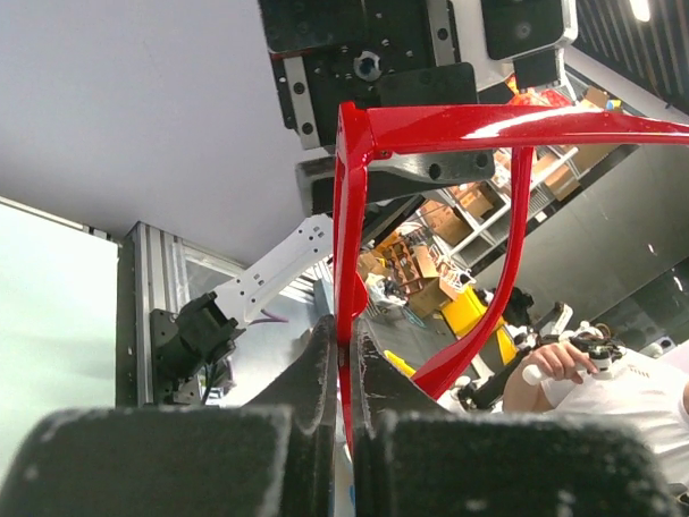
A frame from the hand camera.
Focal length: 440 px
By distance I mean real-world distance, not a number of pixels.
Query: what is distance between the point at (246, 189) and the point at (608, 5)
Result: 352.5 cm
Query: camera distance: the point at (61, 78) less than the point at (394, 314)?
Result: yep
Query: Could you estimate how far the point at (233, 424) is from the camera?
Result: 3.4 cm
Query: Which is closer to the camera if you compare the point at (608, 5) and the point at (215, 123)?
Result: the point at (215, 123)
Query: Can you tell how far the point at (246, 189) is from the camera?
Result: 85.3 cm
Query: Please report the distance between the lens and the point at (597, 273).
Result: 376.3 cm
